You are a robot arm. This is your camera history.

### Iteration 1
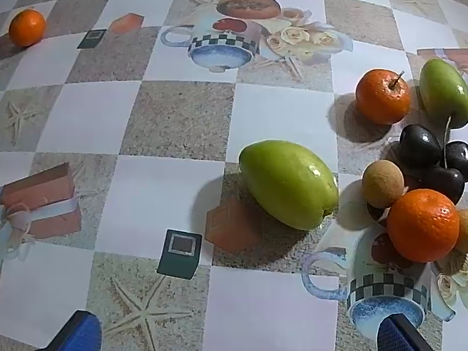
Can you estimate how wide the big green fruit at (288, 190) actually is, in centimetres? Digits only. 5

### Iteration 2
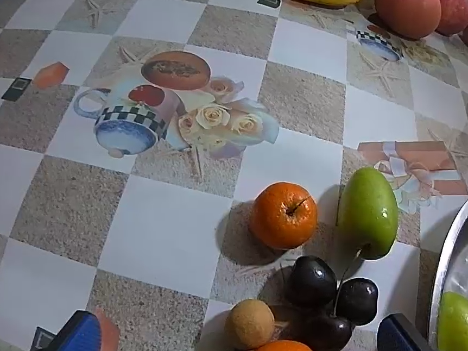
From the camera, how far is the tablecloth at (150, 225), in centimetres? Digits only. 19
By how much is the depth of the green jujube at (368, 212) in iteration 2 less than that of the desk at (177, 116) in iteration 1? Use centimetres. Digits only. 3
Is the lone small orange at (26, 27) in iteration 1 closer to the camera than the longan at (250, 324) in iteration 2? nope
